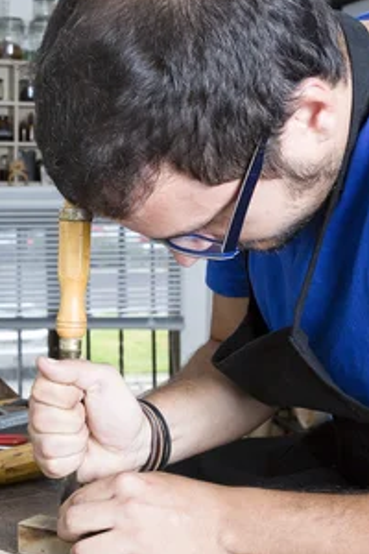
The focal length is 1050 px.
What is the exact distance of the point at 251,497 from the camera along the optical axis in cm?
122

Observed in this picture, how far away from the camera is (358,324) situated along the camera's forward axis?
1.32 m

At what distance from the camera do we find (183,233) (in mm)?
1206

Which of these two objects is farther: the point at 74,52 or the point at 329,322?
the point at 329,322

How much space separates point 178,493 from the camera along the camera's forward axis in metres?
1.20

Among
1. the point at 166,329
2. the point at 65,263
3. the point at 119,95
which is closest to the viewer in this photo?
the point at 119,95

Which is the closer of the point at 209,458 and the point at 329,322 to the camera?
the point at 329,322

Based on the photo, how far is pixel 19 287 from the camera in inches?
272

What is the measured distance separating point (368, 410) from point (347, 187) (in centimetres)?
29

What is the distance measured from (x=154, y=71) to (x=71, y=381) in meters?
0.41

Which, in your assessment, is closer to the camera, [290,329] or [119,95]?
[119,95]

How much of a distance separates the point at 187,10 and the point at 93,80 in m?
0.11

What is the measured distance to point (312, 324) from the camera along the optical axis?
142cm

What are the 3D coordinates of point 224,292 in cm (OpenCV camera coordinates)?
(7, 3, 181)

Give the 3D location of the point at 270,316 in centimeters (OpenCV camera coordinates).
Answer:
(13, 6, 162)

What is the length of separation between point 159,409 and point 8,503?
1.01 feet

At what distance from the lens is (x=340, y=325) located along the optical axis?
135cm

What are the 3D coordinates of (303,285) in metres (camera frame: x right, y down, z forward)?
(0.15, 0.01, 1.38)

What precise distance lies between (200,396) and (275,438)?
24 cm

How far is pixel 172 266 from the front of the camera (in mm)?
7219

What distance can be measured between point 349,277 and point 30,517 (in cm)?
50

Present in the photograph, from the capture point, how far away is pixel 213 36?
1026 millimetres

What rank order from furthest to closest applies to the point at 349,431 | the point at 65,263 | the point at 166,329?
the point at 166,329 → the point at 349,431 → the point at 65,263
